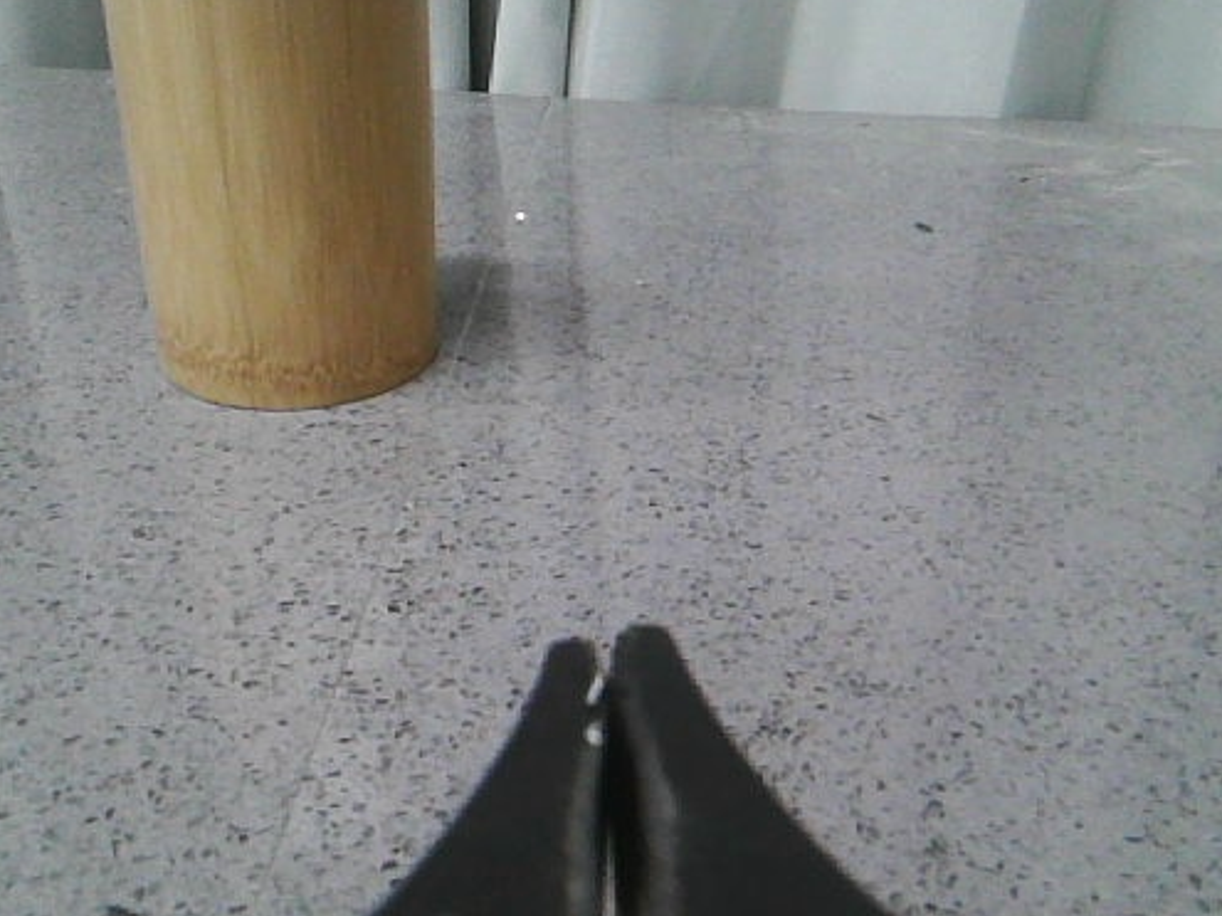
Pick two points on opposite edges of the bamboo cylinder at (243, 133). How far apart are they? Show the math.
Physical size: about 7.8 cm
Endpoints: (126, 149), (432, 109)
Size in pixels = sqrt((432 - 126)^2 + (149 - 109)^2) = 309 px
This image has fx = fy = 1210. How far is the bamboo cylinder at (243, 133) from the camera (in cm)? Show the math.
Depth = focal length * physical size / size in pixels = 1210 * 7.8 / 309 = 30.5 cm
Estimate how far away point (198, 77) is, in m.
0.287
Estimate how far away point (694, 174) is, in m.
0.546
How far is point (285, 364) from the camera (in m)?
0.322
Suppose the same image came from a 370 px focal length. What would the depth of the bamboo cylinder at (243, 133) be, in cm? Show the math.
Depth = focal length * physical size / size in pixels = 370 * 7.8 / 309 = 9.3 cm
